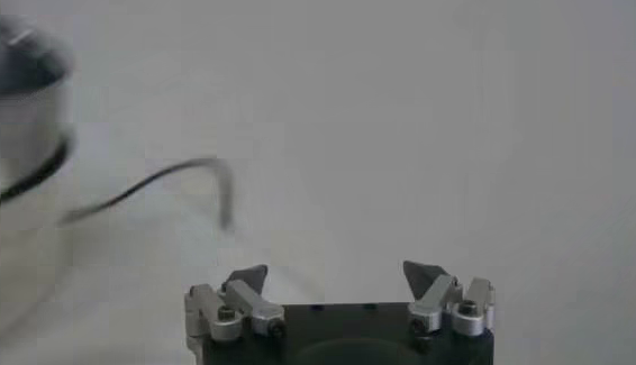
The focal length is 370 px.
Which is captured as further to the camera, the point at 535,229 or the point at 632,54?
the point at 535,229

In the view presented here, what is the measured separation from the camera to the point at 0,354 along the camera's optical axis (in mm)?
315

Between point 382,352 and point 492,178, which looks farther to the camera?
point 492,178

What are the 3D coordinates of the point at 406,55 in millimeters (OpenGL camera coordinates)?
(94, 134, -392)

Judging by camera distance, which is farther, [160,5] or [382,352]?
[160,5]

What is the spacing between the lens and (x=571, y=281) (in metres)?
0.347

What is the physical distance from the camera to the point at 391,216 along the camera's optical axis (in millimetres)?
441

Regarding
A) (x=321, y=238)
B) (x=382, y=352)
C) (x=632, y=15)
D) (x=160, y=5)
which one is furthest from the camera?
(x=160, y=5)

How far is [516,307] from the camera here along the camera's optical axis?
1.244 feet

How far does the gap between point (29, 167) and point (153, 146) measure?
16.00 inches

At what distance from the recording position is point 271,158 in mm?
526

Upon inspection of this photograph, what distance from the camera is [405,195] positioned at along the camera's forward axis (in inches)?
16.82

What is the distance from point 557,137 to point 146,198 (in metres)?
0.539

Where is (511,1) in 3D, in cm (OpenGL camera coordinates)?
(17.3, 16.1, -32.6)

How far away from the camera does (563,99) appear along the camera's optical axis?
0.321m

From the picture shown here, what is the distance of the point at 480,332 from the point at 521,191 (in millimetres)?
253

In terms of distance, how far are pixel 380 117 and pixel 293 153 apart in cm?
13.5

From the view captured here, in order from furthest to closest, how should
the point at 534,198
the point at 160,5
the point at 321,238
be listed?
the point at 160,5
the point at 321,238
the point at 534,198

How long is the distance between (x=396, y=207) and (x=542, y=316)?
7.37 inches

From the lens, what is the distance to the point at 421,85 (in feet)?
1.279

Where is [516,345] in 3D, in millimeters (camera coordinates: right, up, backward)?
(214, -175, -386)

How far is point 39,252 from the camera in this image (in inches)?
13.65

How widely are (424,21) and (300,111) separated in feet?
0.609
